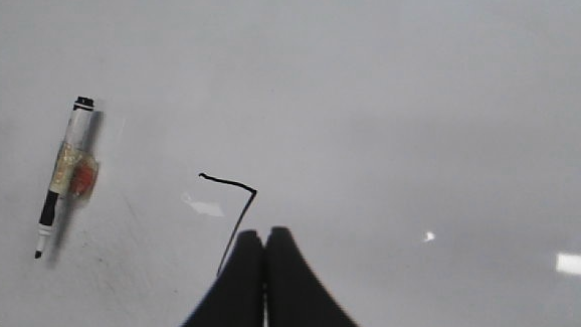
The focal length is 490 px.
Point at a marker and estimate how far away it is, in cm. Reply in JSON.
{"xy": [70, 153], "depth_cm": 40.3}
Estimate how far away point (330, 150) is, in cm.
33.7
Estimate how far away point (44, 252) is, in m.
0.434
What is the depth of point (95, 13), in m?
0.450
